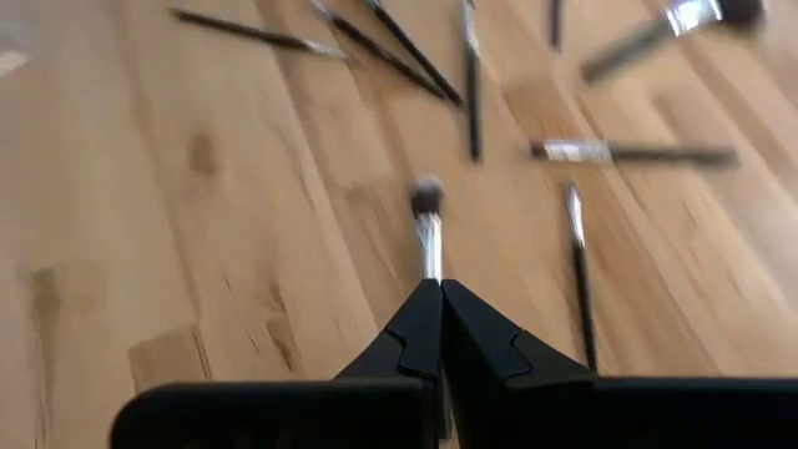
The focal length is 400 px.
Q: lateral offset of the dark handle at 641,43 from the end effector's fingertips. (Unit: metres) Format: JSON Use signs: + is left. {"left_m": -0.156}
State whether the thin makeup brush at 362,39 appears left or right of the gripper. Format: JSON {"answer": "left"}
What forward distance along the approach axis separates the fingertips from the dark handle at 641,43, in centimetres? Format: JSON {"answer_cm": 21.5}
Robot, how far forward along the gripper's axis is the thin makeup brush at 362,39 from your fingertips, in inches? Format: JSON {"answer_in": 8.4}
